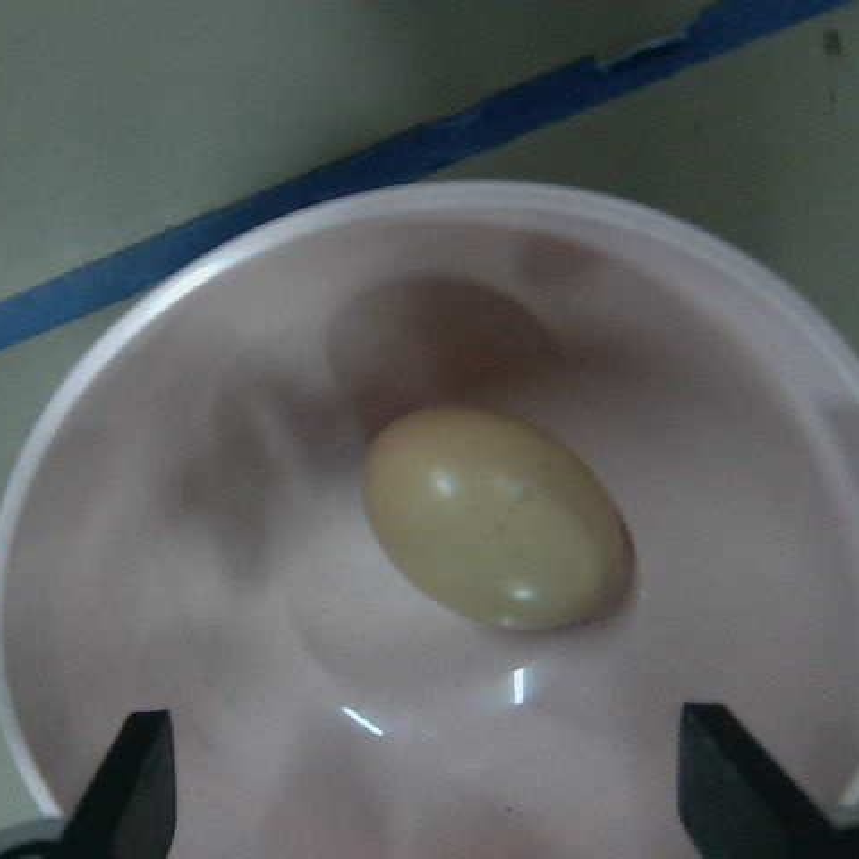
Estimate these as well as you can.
does the gripper's pointing line pass within 2 centimeters of the egg at (496,519)
(yes/no)

no

